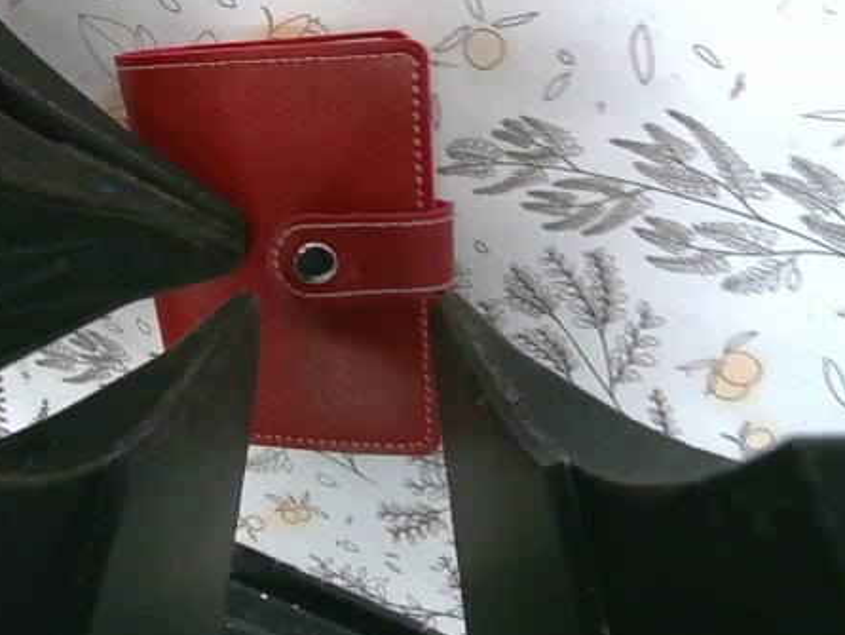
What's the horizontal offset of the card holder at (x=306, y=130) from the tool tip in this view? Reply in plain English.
Should be 0.9 centimetres left.
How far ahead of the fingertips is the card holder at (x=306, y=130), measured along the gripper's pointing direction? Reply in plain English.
Still 4.7 centimetres.
